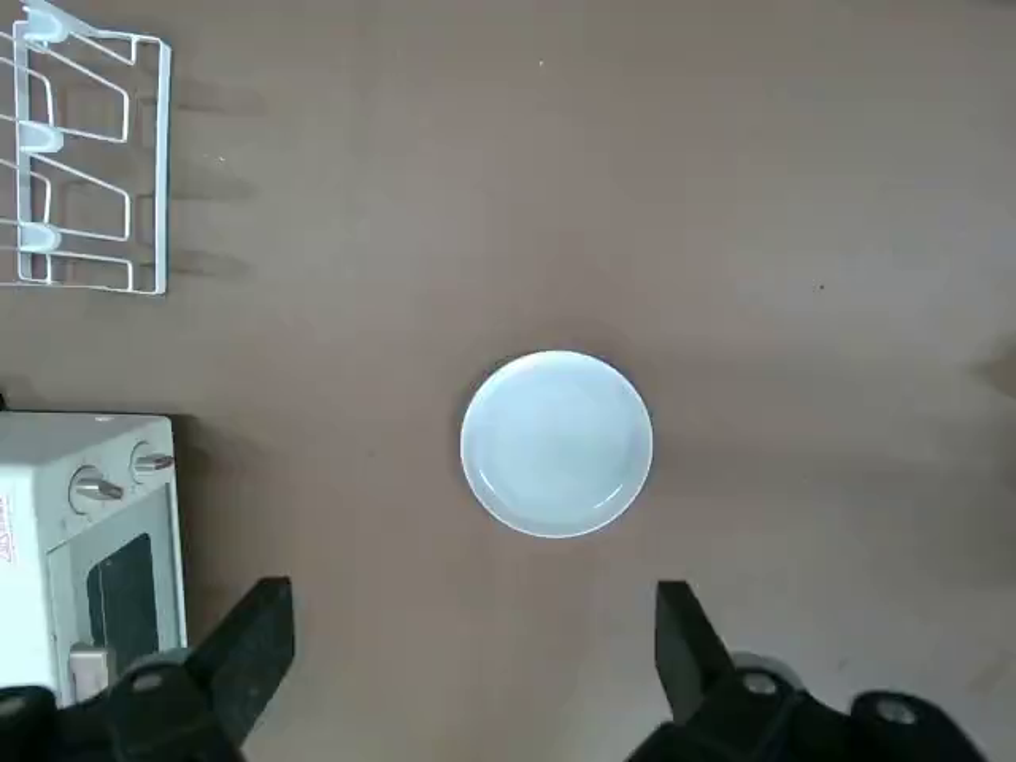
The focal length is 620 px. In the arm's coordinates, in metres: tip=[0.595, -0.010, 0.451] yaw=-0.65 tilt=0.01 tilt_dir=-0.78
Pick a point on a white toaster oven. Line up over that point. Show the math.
White toaster oven: at (88, 542)
Going straight down, the gripper lands at: (506, 384)
Gap right in the image ~ -0.317 m
Gap up in the image ~ -0.103 m
Image right, in the arm's axes = (cos(yaw), sin(yaw)) = (cos(-0.65), sin(-0.65)) = (0.796, -0.605)
Image up, in the arm's axes = (-sin(yaw), cos(yaw)) = (0.605, 0.796)
Move = gap right * image right + gap up * image up = -0.317 * (0.796, -0.605) + (-0.103) * (0.605, 0.796) = (-0.315, 0.110) m
Goal = tip + move = (0.595, -0.010) + (-0.315, 0.110) = (0.280, 0.100) m
Distance to move = sqrt((-0.315)**2 + 0.110**2) = 0.334 m
Lined up to begin with (within 0.02 m)? 0.334 >= 0.02, so no
